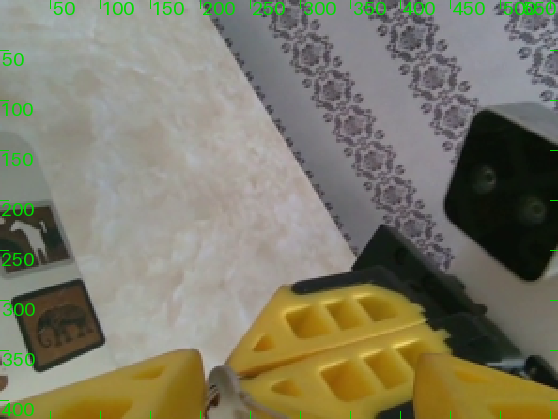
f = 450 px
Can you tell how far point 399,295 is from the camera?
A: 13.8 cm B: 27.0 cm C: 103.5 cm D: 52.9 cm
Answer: A
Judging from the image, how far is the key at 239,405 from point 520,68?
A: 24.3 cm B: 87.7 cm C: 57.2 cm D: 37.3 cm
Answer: C
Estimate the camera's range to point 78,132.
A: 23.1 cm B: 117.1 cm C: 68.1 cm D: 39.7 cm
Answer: D
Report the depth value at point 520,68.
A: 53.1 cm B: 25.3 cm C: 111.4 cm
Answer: A
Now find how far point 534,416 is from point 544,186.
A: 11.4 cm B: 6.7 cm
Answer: B
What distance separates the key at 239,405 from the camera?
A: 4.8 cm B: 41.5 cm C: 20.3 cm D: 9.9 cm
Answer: D
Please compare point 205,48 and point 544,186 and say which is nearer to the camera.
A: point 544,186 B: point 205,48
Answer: A
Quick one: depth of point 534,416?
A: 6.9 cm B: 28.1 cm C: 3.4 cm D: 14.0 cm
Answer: A
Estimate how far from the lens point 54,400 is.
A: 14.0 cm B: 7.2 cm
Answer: B
